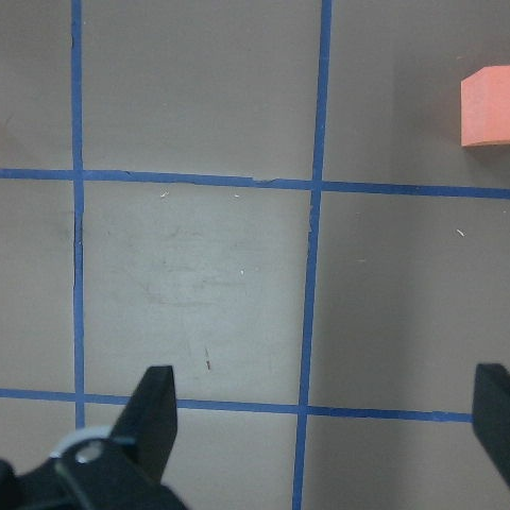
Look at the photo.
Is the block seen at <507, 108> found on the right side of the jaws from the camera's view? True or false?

True.

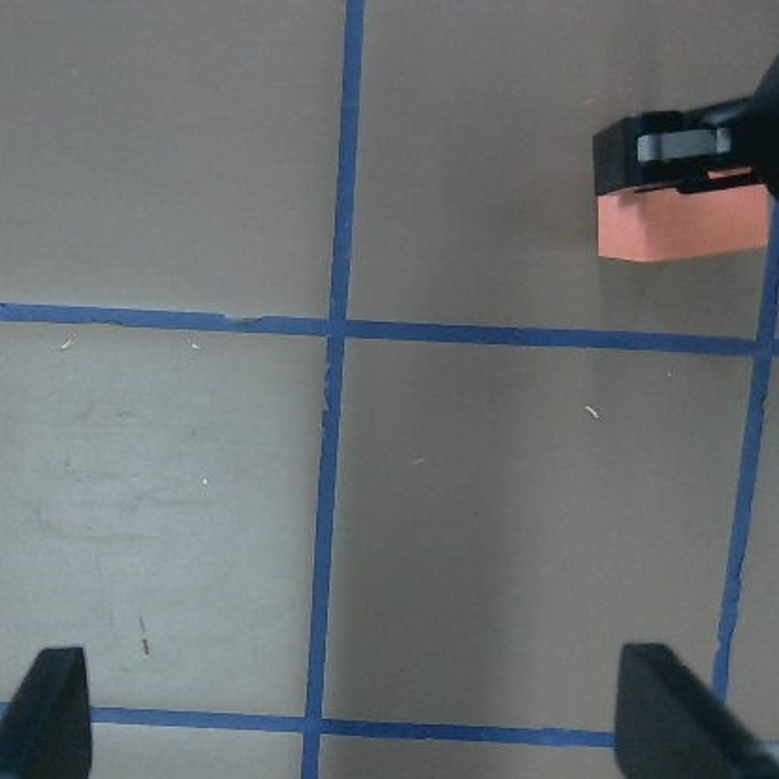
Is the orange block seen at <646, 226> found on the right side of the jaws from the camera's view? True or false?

True.

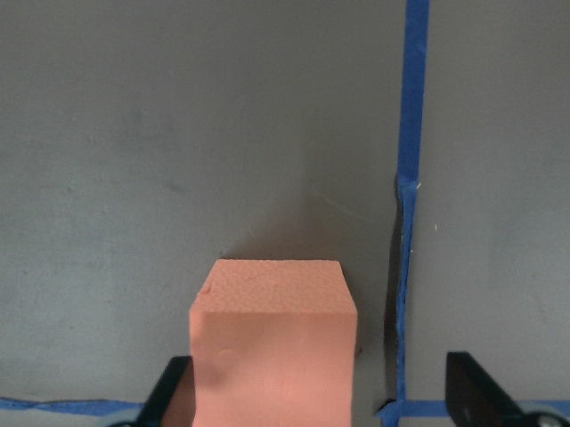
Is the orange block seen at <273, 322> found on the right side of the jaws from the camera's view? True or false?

False.

